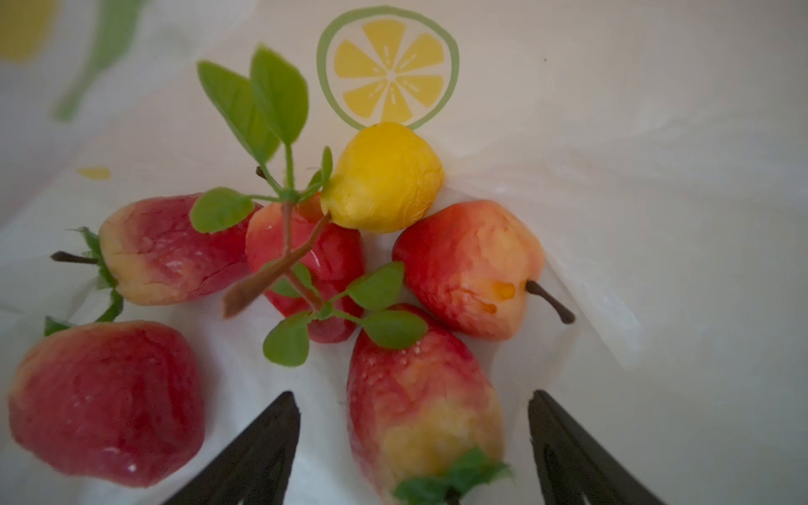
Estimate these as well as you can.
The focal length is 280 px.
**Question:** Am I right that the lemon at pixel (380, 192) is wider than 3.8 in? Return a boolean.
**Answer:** false

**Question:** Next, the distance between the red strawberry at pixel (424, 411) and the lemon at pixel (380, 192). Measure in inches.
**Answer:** 3.2 in

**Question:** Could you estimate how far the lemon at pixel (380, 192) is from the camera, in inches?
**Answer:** 4.8 in

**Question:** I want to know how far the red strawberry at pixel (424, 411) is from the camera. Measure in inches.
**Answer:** 3.8 in

